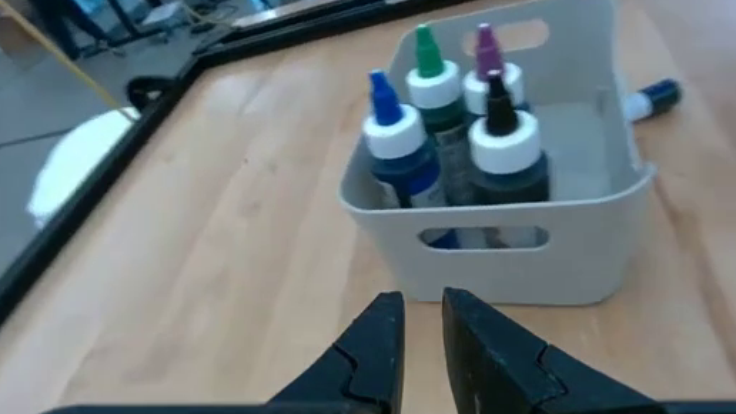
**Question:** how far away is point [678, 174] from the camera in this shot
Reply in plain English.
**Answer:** Roughly 26.9 centimeters from the viewpoint.

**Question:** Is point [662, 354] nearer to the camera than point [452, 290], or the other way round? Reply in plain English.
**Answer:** That would be point [452, 290].

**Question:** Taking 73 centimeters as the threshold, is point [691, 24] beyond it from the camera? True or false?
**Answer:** False

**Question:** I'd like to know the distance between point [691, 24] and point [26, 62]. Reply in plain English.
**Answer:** It comes to 585.3 centimeters.

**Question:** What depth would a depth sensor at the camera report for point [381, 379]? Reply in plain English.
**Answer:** Somewhere near 6.4 centimeters.

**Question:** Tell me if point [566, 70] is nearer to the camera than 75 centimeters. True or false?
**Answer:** True

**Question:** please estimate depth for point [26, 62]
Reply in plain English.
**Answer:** The camera is 471.3 centimeters from point [26, 62].

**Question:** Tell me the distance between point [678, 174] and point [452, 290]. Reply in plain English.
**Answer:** roughly 23.6 centimeters

